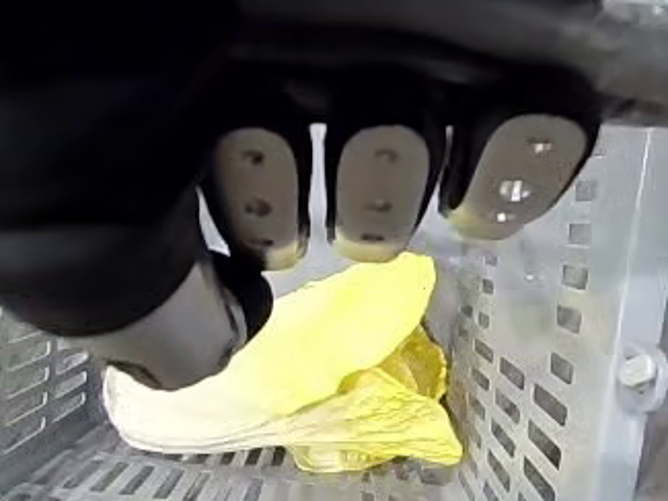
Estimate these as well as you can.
Is it the case that point <241, 175> is closer to the camera than point <590, 288>? Write 1 for yes and 0 for no.
1

Do you think point <510, 319> or point <664, 27> is closer to the camera?
point <664, 27>

Of point <220, 458> and point <660, 247>, which has the smaller depth?
point <660, 247>

Say the depth of point <623, 471>. [meters] Leave out the unit.
0.195

